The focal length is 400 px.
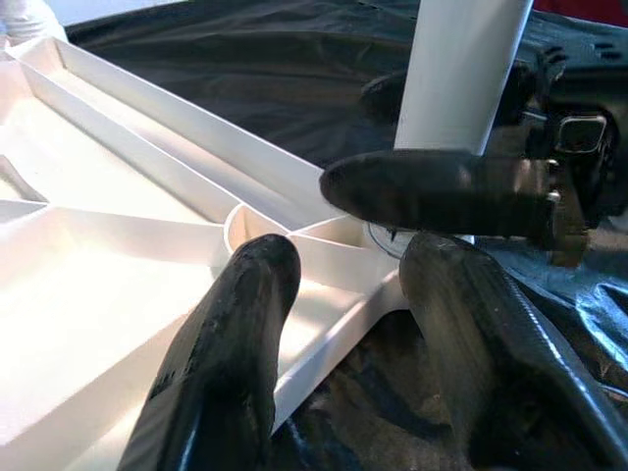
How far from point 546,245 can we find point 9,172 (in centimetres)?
28.2

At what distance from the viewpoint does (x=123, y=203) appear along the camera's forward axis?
250 millimetres

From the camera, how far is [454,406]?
71mm

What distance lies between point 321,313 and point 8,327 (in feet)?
0.439

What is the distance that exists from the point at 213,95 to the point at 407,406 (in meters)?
0.305

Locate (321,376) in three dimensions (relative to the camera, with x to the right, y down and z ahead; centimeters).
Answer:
(0.1, 5.3, 14.7)

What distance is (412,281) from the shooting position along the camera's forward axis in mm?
95

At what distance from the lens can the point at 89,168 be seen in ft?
0.931

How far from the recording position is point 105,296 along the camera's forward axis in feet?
0.597

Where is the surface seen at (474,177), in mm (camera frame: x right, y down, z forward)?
(45, -16, 116)

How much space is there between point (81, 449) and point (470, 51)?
0.583ft

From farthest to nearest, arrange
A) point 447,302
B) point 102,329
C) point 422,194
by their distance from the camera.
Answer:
point 102,329
point 422,194
point 447,302

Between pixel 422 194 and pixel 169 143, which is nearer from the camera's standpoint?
pixel 422 194

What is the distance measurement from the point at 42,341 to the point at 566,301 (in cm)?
22.9

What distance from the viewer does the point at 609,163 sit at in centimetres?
11.8

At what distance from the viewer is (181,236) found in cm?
18.6

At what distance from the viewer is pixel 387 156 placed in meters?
0.133

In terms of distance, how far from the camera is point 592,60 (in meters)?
0.121

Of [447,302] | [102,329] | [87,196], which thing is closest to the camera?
[447,302]

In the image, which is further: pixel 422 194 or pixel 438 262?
pixel 422 194

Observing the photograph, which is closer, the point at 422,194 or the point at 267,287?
the point at 267,287

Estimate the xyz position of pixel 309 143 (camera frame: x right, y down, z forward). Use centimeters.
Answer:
(-0.7, -6.5, 29.2)

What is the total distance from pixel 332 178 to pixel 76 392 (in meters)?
0.110
